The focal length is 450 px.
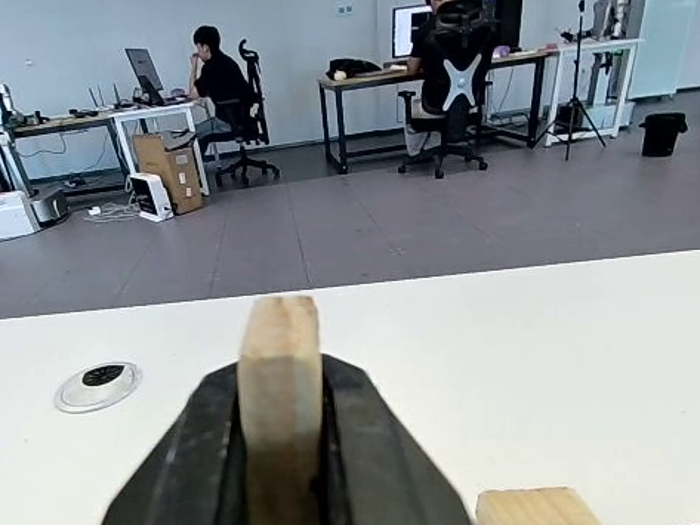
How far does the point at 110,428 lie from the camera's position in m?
0.273

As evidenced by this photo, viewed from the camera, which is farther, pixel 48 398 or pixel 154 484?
pixel 48 398

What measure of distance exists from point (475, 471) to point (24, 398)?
31.7 cm

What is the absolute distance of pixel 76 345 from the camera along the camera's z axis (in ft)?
1.183

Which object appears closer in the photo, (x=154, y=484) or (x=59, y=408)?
(x=154, y=484)

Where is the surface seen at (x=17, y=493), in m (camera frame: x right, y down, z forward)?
(-0.195, 0.134, 0.230)

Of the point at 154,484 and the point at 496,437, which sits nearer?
the point at 154,484

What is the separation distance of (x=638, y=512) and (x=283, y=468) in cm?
22.0

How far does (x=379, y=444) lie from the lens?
62 mm

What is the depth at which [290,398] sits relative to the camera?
65 millimetres

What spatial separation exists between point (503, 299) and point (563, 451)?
155 mm

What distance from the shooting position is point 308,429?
66 mm

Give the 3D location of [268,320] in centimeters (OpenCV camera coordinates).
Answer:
(-1.4, 1.0, 7.6)

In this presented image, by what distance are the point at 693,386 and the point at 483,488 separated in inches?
6.07

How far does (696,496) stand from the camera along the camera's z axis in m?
0.216

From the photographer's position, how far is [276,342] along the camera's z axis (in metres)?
0.068

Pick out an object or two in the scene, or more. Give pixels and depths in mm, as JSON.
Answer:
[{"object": "thin pale wooden crossbar", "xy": [278, 400], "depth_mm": 65}]

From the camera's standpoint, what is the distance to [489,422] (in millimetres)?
265
